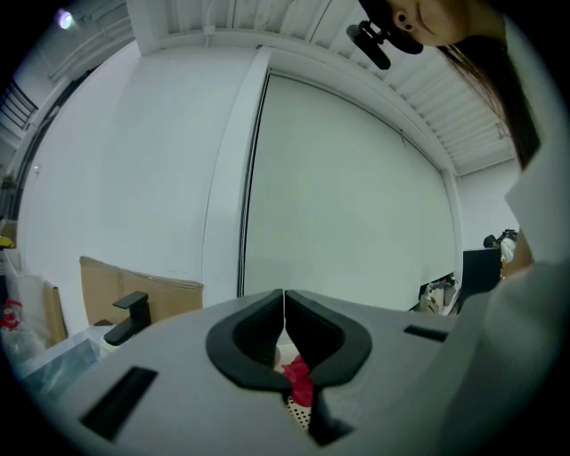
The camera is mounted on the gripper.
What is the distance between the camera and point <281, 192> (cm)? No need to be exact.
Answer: 69
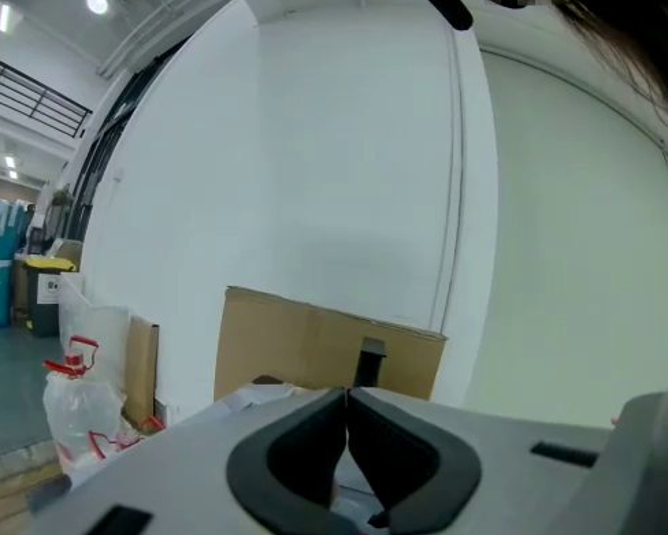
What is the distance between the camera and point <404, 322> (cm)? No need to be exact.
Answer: 47
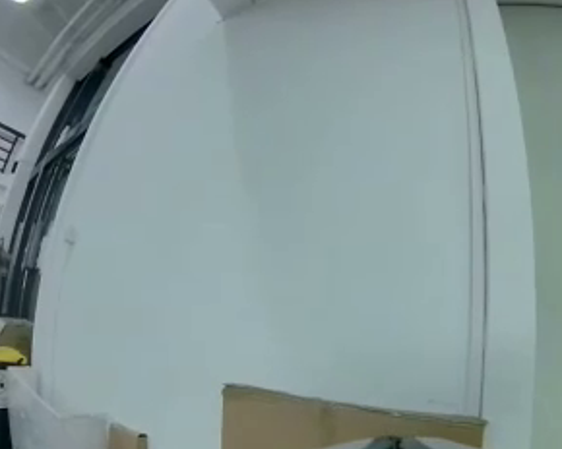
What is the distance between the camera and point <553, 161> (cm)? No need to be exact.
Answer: 63
